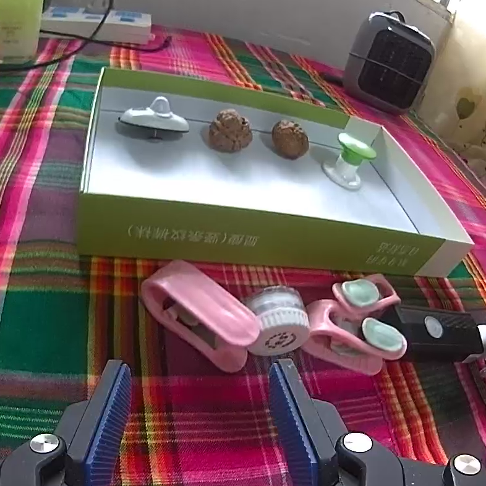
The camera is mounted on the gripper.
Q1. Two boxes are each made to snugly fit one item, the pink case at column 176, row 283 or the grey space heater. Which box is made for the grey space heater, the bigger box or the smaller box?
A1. The bigger box

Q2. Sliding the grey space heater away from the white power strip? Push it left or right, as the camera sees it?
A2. Right

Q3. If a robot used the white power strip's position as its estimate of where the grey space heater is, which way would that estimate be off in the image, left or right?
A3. Left

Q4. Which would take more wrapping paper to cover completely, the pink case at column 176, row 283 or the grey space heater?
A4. The grey space heater

